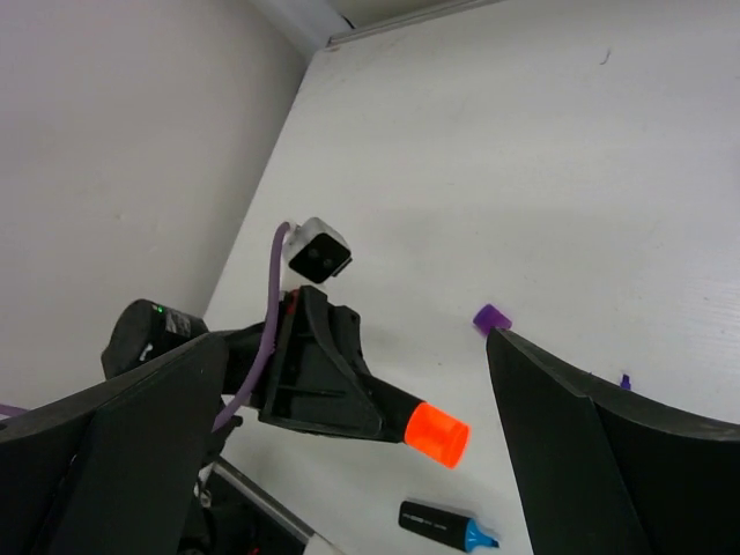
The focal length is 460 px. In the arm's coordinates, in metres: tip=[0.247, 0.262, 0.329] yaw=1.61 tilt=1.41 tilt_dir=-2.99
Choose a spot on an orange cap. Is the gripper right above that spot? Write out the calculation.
Orange cap: pixel (441, 436)
Going straight down, the gripper lands at: (592, 450)
Gap right in the image ~ -0.038 m
Gap up in the image ~ -0.010 m (measured in the arm's xy plane; from this camera angle, the point appears above the landing spot)
Image right, in the arm's axes = (cos(yaw), sin(yaw)) = (cos(1.61), sin(1.61)) = (-0.039, 0.999)
Image up, in the arm's axes = (-sin(yaw), cos(yaw)) = (-0.999, -0.039)
Move = gap right * image right + gap up * image up = -0.038 * (-0.039, 0.999) + (-0.010) * (-0.999, -0.039) = (0.011, -0.038) m
Target = tip + move = (0.247, 0.262) + (0.011, -0.038) = (0.258, 0.224) m
Length of the move = sqrt(0.011**2 + (-0.038)**2) = 0.040 m
Lined up (within 0.02 m)? 0.040 >= 0.02, so no
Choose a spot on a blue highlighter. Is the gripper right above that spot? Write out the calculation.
Blue highlighter: pixel (456, 531)
Going straight down, the gripper lands at: (592, 450)
Gap right in the image ~ -0.122 m
Gap up in the image ~ -0.056 m
Image right, in the arm's axes = (cos(yaw), sin(yaw)) = (cos(1.61), sin(1.61)) = (-0.039, 0.999)
Image up, in the arm's axes = (-sin(yaw), cos(yaw)) = (-0.999, -0.039)
Move = gap right * image right + gap up * image up = -0.122 * (-0.039, 0.999) + (-0.056) * (-0.999, -0.039) = (0.061, -0.120) m
Target = tip + move = (0.247, 0.262) + (0.061, -0.120) = (0.308, 0.142) m
Length of the move = sqrt(0.061**2 + (-0.120)**2) = 0.135 m
Lined up (within 0.02 m)? 0.135 >= 0.02, so no
